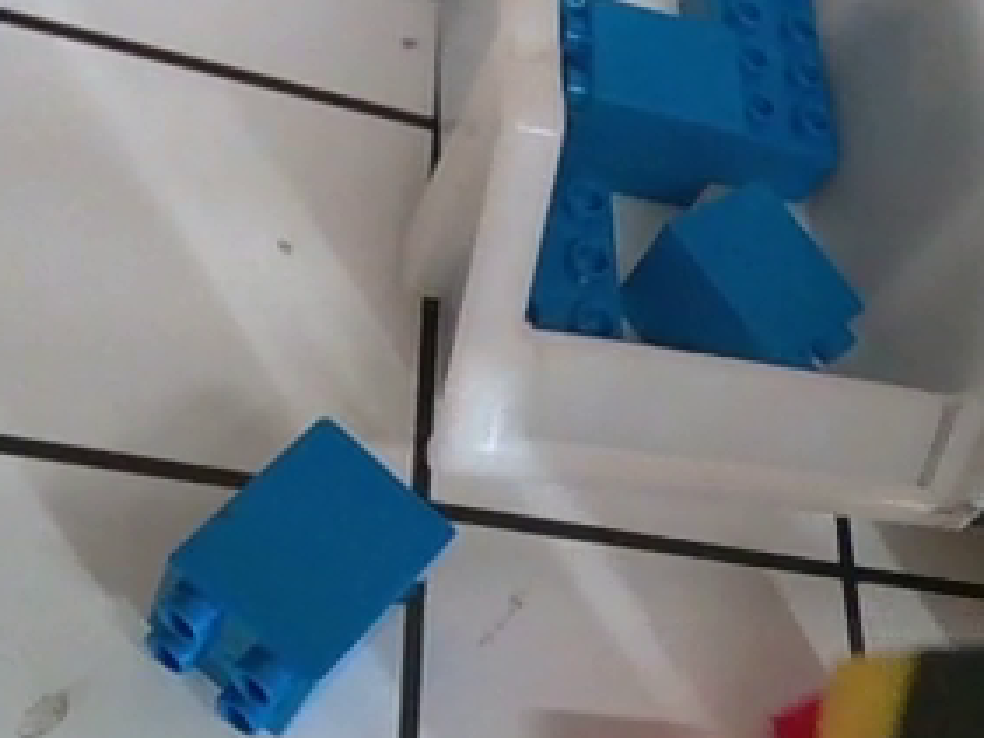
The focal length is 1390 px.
Would the blue lego @ (x=733, y=285) appear on the right or left if this photo were shown mirrored?
Answer: Left.
Before grasping, the arm should get the blue plastic brick @ (x=274, y=589) into the image centre. Should the camera yaw left or right?
Answer: Left.
To push the blue plastic brick @ (x=274, y=589) toward the blue lego @ (x=733, y=285), which side of the blue plastic brick @ (x=274, y=589) does my hand go on, right or left, from the camera's view?
Answer: Left.
